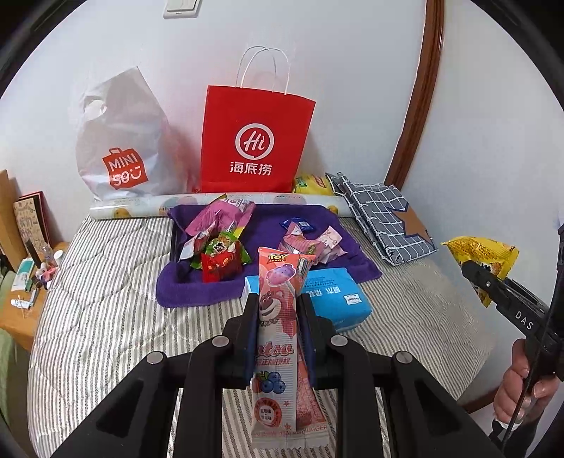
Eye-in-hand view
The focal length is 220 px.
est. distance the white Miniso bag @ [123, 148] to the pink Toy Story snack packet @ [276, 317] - 0.417 m.
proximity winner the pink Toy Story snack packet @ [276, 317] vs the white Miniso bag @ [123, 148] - The pink Toy Story snack packet.
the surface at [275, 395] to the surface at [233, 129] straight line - 0.453 m.
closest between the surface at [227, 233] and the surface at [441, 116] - The surface at [227, 233].
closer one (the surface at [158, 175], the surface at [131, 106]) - The surface at [131, 106].
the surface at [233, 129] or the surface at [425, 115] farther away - The surface at [425, 115].
